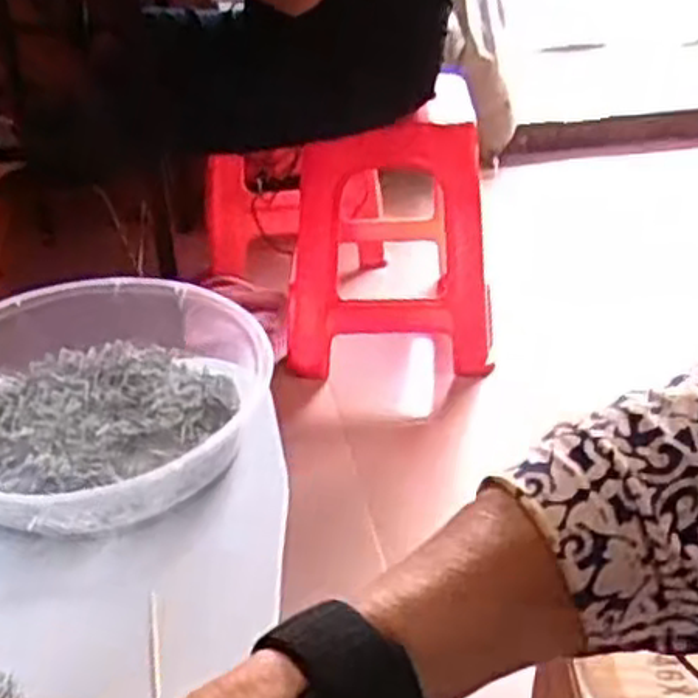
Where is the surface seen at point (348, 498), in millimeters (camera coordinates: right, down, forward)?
(-2, 264, 1705)

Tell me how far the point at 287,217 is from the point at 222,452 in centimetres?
194.8

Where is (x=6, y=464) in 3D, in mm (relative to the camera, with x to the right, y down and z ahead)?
(-177, 60, 493)

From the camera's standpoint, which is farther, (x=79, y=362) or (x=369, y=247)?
(x=369, y=247)

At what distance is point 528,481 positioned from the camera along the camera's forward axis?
0.295 m

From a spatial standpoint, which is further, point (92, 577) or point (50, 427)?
point (50, 427)

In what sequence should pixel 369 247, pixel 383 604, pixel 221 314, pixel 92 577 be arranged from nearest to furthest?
pixel 383 604, pixel 92 577, pixel 221 314, pixel 369 247

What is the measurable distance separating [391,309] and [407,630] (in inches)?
65.41

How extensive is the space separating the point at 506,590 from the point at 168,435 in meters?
0.270

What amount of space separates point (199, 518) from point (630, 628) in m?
0.230

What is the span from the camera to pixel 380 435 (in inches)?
73.60

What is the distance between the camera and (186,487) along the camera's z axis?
463mm

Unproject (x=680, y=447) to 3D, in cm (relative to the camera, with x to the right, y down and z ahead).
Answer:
(10.2, 3.1, 30.4)

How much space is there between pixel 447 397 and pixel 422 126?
21.36 inches

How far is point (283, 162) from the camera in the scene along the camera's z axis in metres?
2.255

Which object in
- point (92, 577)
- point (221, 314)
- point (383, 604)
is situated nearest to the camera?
point (383, 604)

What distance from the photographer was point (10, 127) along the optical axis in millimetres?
2173

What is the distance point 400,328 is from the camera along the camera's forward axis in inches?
76.28

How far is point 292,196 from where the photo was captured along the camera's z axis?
2350 mm

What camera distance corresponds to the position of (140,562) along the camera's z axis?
0.447 meters

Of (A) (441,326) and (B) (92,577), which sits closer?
(B) (92,577)

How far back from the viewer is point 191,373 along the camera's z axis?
21.96 inches

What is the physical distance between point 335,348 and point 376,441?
20.4cm
